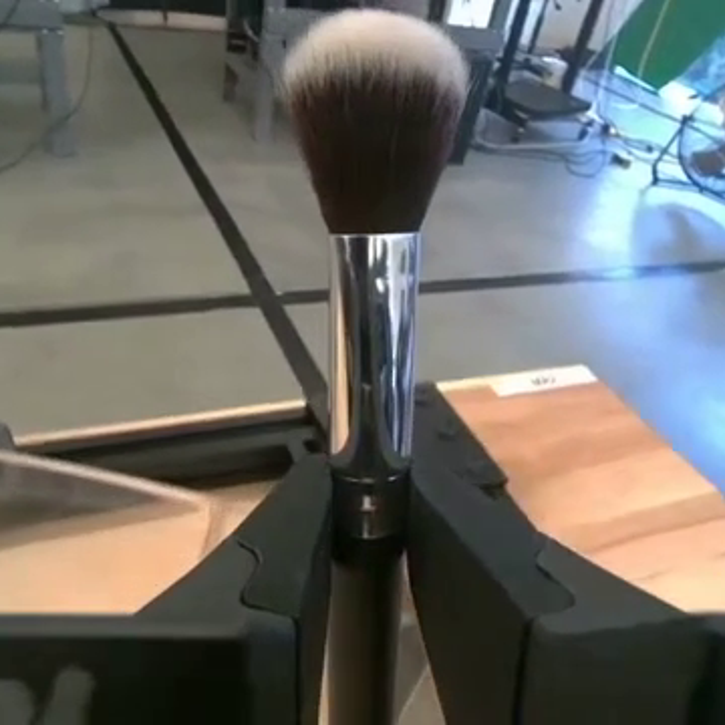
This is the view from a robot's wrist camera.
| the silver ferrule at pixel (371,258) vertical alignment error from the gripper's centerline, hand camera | 4 centimeters up |
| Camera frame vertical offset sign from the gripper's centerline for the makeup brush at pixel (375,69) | Up |
